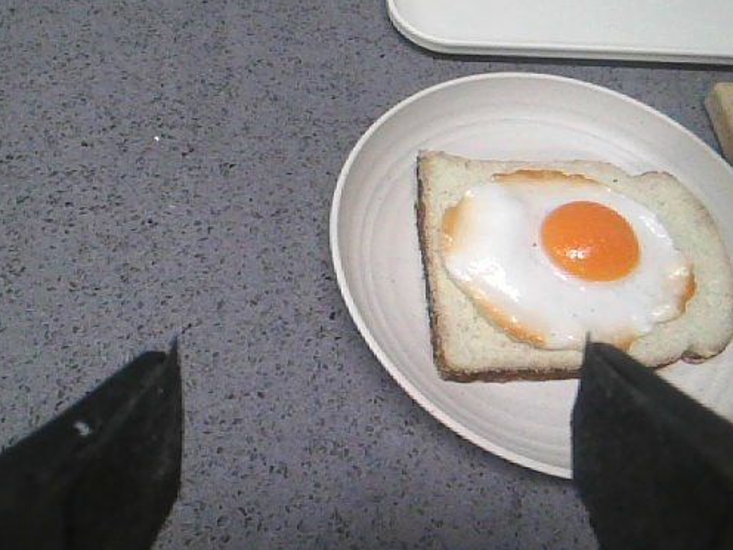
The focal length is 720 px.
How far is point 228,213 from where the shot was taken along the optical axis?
0.322 metres

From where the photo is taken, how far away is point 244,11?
1.285ft

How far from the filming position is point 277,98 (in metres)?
0.362

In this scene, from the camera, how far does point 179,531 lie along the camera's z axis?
25.5 centimetres

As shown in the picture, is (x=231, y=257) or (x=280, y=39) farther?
(x=280, y=39)

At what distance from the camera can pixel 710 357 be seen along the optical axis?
298 millimetres

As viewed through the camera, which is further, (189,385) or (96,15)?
(96,15)

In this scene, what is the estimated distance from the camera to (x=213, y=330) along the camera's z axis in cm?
29.3

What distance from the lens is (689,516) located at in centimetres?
8.2

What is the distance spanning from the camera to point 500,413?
0.283m

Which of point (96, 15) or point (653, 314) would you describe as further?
point (96, 15)

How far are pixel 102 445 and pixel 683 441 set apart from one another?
0.213ft

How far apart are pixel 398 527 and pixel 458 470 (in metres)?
0.031

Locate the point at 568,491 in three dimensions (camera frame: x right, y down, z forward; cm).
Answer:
(7.5, 8.0, 27.6)

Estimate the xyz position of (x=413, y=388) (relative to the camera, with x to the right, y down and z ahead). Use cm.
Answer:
(1.7, 4.0, 26.2)

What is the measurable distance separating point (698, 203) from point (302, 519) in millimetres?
221

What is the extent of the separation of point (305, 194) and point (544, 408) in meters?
0.140

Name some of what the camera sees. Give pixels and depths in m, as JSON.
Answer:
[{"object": "round white plate", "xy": [390, 287], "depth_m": 0.308}, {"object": "sandwich", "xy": [565, 257], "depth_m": 0.298}]
